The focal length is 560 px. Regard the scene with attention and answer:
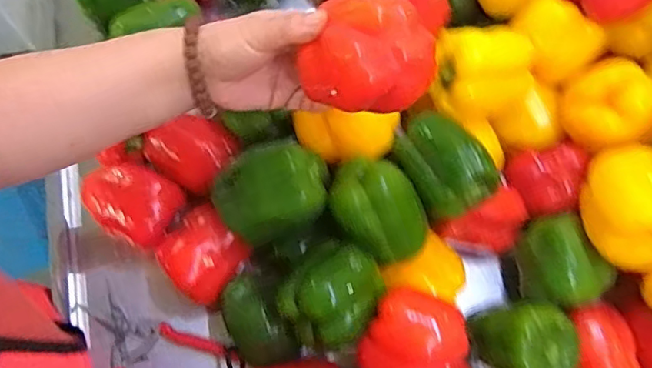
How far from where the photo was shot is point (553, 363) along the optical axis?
1.607ft

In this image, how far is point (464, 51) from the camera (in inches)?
20.88

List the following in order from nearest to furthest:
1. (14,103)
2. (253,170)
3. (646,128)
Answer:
(14,103), (253,170), (646,128)

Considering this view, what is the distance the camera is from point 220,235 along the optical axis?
1.716 ft

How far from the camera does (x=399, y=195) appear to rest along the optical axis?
474 mm

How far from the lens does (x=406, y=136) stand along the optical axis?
0.516 metres

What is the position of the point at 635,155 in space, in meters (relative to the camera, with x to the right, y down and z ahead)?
(0.261, -0.024, 0.502)

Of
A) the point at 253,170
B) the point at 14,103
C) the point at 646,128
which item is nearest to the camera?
the point at 14,103

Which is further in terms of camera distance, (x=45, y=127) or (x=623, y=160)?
(x=623, y=160)

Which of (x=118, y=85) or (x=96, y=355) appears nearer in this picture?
(x=118, y=85)

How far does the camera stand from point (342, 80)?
0.367 meters

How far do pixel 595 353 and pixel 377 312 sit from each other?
216mm

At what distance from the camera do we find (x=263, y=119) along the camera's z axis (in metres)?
0.559

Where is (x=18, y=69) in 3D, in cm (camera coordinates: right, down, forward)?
(-22.7, -8.4, 39.0)

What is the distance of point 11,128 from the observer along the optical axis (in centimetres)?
38.9

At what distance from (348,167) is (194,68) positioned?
6.29 inches

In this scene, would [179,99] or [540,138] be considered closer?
[179,99]

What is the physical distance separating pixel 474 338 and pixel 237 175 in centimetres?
26.8

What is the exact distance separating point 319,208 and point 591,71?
11.61 inches

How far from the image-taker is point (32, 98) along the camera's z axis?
0.390m

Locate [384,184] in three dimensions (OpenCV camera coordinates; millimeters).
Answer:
(47, 0, 470)

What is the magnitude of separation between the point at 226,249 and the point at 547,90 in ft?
1.162

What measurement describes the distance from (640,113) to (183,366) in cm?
49.8
